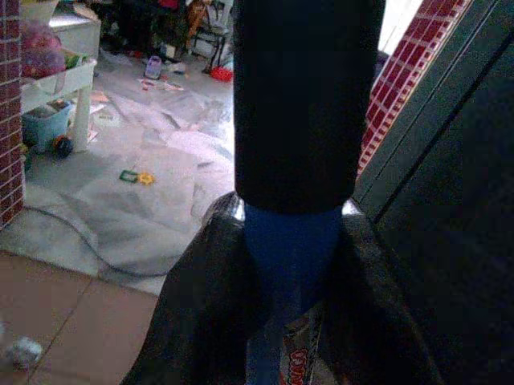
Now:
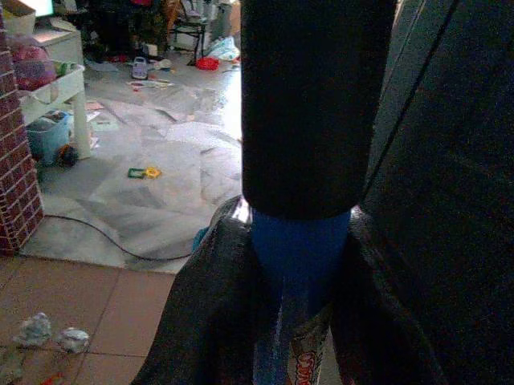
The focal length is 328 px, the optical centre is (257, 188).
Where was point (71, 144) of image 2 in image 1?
[68, 135]
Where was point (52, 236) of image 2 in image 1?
[27, 230]
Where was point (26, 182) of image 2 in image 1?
[11, 172]
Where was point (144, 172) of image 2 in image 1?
[137, 177]
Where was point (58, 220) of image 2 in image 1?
[37, 214]
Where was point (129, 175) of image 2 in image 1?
[121, 177]
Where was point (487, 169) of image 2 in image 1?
[486, 251]
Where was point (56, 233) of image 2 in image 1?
[32, 228]
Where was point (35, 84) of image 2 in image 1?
[42, 73]
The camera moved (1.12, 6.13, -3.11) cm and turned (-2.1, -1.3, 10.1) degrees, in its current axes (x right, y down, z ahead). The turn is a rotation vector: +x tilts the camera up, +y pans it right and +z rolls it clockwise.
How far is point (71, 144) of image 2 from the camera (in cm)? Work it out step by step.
Same point in image 1: (68, 135)
Lens distortion: small
Without the rotation = (68, 135) rotated by (2.1, 1.3, -10.1) degrees = (70, 157)
Shift in y = 157 − 144 = 13 px
Pixels from centre = 157 − 188 = -31 px
Depth = (focal length × move down − pixels from centre × move ahead) / shift = (328 × 6.13 − (-31) × (-3.11)) / 13 = (2010.64 − 96.41) / 13 = 1914.23 / 13 = 147.2 cm
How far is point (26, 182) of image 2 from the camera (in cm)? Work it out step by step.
Same point in image 1: (11, 172)
Lens distortion: small
Without the rotation = (11, 172) rotated by (2.1, 1.3, -10.1) degrees = (22, 202)
Shift in y = 202 − 182 = 20 px
Pixels from centre = 202 − 188 = 14 px
Depth = (focal length × move down − pixels from centre × move ahead) / shift = (328 × 6.13 − 14 × (-3.11)) / 20 = (2010.64 − (-43.54)) / 20 = 2054.18 / 20 = 102.7 cm
